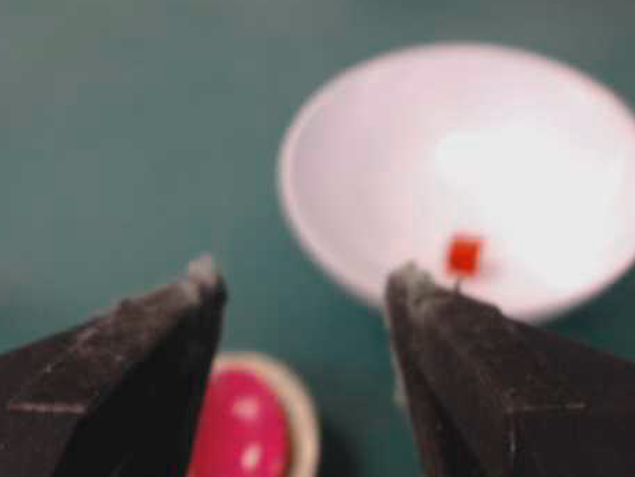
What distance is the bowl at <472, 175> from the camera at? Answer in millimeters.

About 446 millimeters from the camera.

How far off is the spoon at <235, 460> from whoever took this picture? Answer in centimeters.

About 34.4 centimeters.

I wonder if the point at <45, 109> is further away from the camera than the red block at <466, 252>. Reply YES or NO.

YES.

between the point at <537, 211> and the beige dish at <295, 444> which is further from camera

The point at <537, 211> is farther.

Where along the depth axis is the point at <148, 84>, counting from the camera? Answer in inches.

Close to 20.6 inches.

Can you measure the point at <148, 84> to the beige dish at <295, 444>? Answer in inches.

About 10.1 inches, straight-line.

